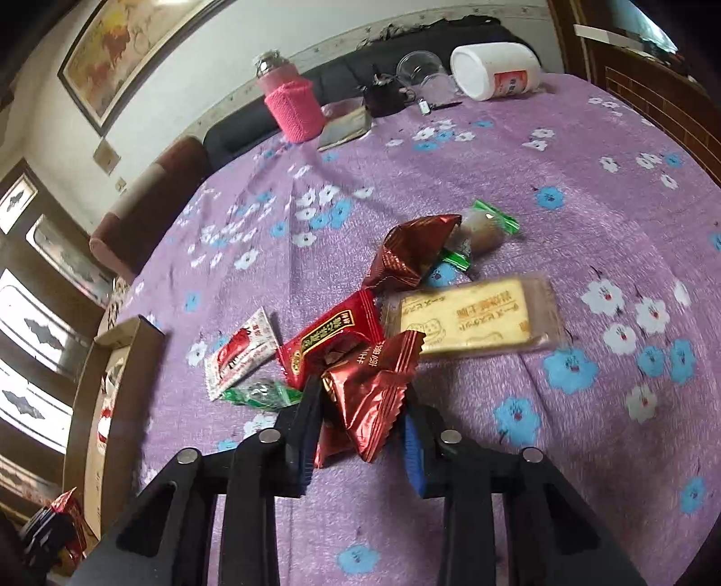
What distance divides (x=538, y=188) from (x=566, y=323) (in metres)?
0.112

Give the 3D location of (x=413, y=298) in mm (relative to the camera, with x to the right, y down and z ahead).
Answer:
(31, -7, 147)

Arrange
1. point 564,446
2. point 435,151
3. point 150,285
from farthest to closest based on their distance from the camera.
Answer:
point 150,285
point 435,151
point 564,446

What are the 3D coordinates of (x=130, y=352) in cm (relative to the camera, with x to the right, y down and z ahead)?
(-23.0, 4.2, 21.0)

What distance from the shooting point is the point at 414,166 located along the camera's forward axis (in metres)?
0.228

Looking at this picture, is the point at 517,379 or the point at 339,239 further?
the point at 339,239

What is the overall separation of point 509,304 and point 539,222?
0.250 feet

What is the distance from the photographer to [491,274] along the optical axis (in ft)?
0.467

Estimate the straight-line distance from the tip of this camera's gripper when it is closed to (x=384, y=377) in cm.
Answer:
2.5

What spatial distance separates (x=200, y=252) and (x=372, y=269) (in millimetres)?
277

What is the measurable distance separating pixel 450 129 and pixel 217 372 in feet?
1.086

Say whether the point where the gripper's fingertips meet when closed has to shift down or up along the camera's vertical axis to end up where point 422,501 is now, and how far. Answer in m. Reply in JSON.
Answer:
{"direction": "down", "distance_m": 0.046}

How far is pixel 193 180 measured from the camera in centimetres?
135.9

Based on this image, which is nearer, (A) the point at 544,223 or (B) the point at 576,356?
(B) the point at 576,356

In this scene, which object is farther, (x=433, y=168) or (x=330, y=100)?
(x=330, y=100)

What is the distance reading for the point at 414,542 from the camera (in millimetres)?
87

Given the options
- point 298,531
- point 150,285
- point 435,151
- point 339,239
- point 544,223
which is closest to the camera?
point 298,531

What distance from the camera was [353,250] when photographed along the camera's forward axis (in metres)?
0.194

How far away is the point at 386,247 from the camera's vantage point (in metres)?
0.139

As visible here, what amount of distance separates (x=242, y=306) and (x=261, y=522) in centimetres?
19.5

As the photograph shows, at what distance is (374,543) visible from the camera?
92 millimetres

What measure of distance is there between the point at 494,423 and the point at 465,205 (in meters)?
0.145

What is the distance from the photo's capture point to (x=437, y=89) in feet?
1.015

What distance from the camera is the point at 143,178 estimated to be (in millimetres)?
1058

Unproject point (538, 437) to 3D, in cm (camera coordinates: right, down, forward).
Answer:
(7.7, 5.3, 9.0)

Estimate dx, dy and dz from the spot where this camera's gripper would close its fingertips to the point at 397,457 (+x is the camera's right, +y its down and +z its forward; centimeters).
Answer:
(1.8, 3.0, -1.6)

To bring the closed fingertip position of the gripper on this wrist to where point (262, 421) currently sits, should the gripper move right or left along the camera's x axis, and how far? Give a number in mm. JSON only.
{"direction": "left", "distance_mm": 58}
